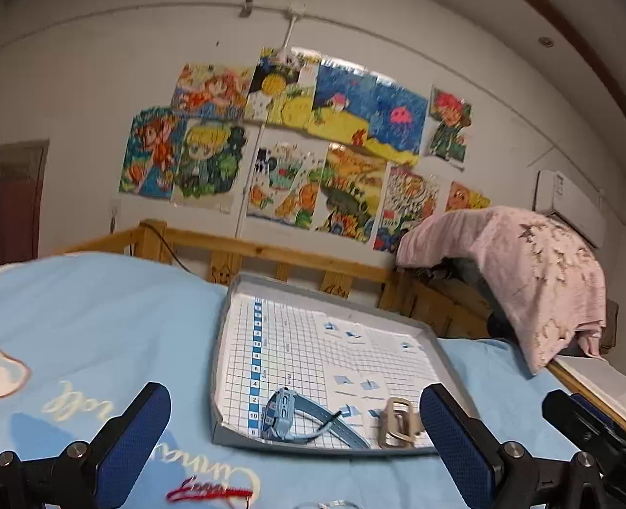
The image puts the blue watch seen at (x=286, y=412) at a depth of 23.8 cm.
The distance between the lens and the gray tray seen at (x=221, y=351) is 30.3 cm.
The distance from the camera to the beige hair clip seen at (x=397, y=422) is 28.7 cm.
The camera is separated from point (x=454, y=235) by 86.4 cm.
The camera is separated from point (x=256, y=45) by 103.6 cm.
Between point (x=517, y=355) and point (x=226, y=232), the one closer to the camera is point (x=517, y=355).
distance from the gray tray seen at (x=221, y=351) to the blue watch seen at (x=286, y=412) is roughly 10.6 cm
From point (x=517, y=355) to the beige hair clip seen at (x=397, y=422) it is 42.8 cm.
